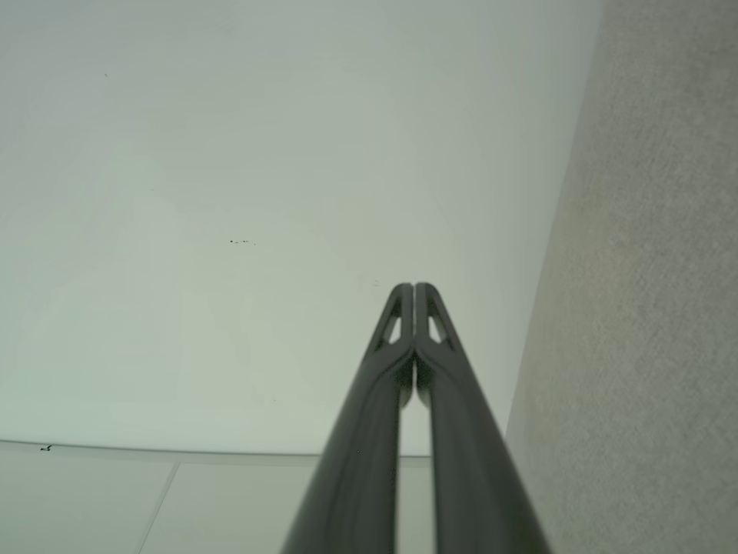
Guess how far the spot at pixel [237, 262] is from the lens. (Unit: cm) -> 75.5 centimetres
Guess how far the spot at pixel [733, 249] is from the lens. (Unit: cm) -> 15.0 centimetres
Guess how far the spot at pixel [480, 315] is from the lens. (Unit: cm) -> 75.6 centimetres
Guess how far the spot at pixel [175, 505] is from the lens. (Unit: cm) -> 92.7 centimetres
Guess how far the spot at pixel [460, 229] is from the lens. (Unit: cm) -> 65.0 centimetres
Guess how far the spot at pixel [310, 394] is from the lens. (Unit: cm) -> 96.2 centimetres
